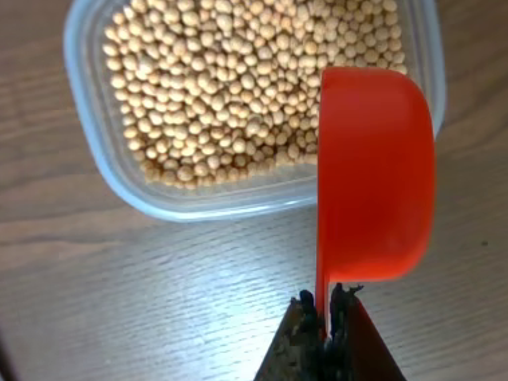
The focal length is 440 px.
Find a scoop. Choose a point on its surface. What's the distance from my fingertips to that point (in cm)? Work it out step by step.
Where the fingertips would meet: at (311, 337), depth: about 9.5 cm
Scoop: at (377, 150), depth: about 10.4 cm
Forward = object depth - fingertip depth = 10.4 - 9.5 = 0.9 cm
Right of the fingertips: about 1.6 cm
Down from the fingertips: about -4.1 cm
Distance = sqrt(forward^2 + right^2 + down^2) = sqrt(0.9^2 + 1.6^2 + (-4.1)^2) = 4.5 cm
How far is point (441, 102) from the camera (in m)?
0.194
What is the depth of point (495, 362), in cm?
31.5
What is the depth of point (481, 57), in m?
0.267
